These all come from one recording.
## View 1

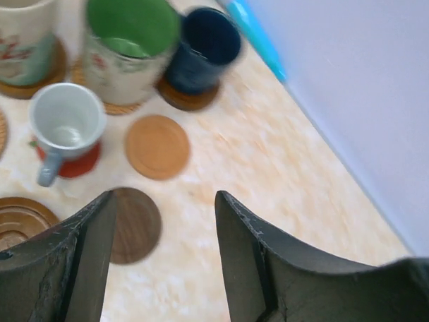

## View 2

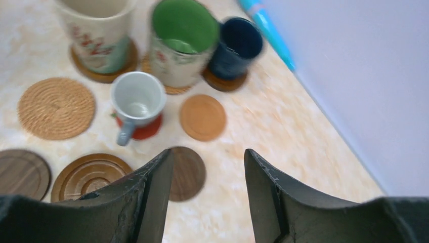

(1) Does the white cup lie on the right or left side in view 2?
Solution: left
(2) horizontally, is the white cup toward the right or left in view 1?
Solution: left
